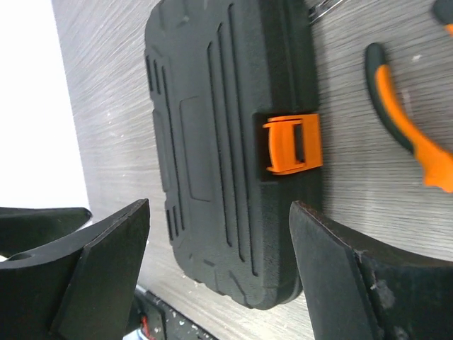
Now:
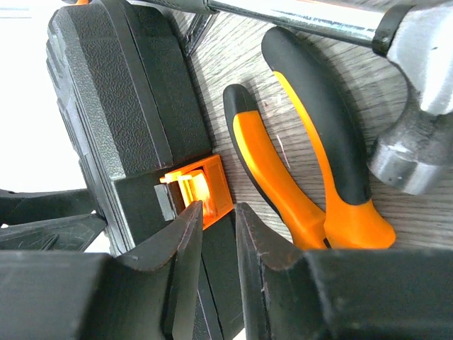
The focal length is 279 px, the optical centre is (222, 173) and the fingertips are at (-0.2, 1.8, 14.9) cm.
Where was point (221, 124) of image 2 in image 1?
[333, 83]
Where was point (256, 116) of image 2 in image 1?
[389, 72]
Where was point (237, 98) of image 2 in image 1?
[382, 52]
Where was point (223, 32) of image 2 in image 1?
[364, 2]
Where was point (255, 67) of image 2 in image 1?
[396, 32]
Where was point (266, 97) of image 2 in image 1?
[400, 57]
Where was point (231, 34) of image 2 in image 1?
[375, 4]
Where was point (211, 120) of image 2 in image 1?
[321, 80]
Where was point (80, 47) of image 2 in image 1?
out of view
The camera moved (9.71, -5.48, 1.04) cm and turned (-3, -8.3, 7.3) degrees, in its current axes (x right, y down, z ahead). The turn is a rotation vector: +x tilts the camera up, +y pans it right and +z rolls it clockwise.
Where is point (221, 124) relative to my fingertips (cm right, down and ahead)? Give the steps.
In image 1: (333, 83)
Lens distortion: small
With the camera's turn undone = (333, 83) rotated by (3, 8.3, -7.3) degrees = (371, 42)
Parallax in x = 371 - 221 = 150 px
Pixels from centre = 371 - 222 = 149 px
Depth = (focal length * move right - pixels from centre * move ahead) / parallax = (279 * 9.71 - 149 * 1.04) / 150 = (2709.09 - 154.96) / 150 = 2554.13 / 150 = 17.0 cm
Right of the camera = (x - centre x) * depth / focal length = (221 - 222) * 17.0 / 279 = -0.1 cm
Down from the camera = (y - centre y) * depth / focal length = (124 - 173) * 17.0 / 279 = -3.0 cm
From the fingertips = (right, down, depth) - fingertips = (-0.1, -3.0, 17.0) - (-0.2, 1.8, 14.9) = (0.1, -4.8, 2.1) cm
Between the fingers? no
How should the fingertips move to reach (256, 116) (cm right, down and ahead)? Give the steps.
In image 1: (389, 72)
Lens distortion: small
With the camera's turn undone = (389, 72) rotated by (3, 8.3, -7.3) degrees = (437, 17)
Parallax in x = 437 - 256 = 181 px
Pixels from centre = 437 - 222 = 215 px
Depth = (focal length * move right - pixels from centre * move ahead) / parallax = (279 * 9.71 - 215 * 1.04) / 181 = (2709.09 - 223.6) / 181 = 2485.49 / 181 = 13.7 cm
Right of the camera = (x - centre x) * depth / focal length = (256 - 222) * 13.7 / 279 = 1.7 cm
Down from the camera = (y - centre y) * depth / focal length = (116 - 173) * 13.7 / 279 = -2.8 cm
From the fingertips = (right, down, depth) - fingertips = (1.7, -2.8, 13.7) - (-0.2, 1.8, 14.9) = (1.9, -4.6, -1.2) cm
Between the fingers? no
